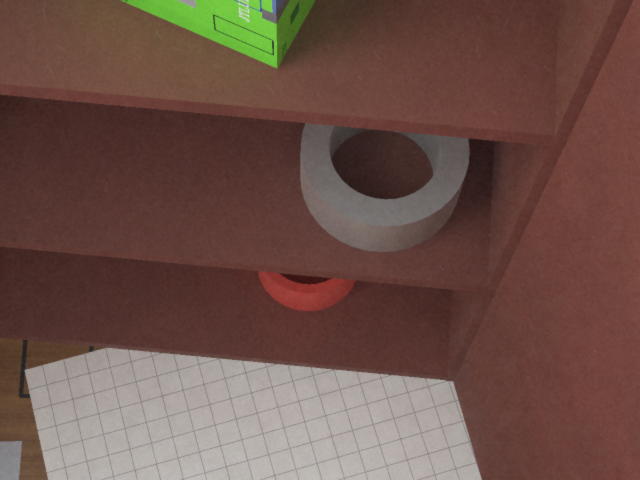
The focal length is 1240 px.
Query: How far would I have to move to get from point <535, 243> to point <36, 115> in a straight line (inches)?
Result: ~15.0 in
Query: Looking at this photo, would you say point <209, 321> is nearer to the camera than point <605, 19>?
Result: no
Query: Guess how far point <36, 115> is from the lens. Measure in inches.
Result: ~35.3 in
